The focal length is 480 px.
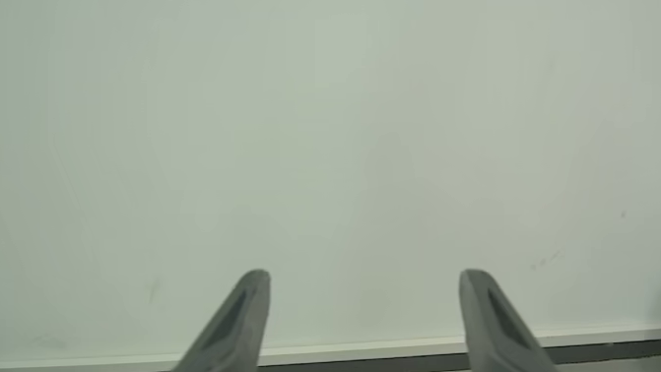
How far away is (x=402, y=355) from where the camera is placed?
2.309 feet

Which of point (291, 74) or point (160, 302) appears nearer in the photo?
point (291, 74)

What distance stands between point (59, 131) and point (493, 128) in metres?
0.512

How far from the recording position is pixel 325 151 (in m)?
0.597

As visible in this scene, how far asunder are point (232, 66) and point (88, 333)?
445mm

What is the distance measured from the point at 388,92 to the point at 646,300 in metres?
0.520

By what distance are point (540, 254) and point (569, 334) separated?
0.163 m

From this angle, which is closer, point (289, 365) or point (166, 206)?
point (166, 206)

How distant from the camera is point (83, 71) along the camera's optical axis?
0.562 metres

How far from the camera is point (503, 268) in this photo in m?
0.658

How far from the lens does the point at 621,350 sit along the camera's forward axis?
71.2cm

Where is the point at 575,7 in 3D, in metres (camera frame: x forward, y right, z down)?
(0.541, 0.272, -0.197)

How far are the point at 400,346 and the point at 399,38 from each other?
1.422 ft

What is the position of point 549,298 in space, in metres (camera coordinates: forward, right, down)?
(0.679, 0.332, 0.168)

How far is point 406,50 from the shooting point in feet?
1.827

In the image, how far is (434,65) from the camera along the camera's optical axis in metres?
0.563

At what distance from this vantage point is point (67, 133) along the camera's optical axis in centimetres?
58.5

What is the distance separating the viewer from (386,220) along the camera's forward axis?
24.79 inches

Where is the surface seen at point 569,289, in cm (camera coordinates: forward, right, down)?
(67.2, 36.1, 15.3)

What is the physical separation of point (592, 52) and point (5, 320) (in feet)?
2.801
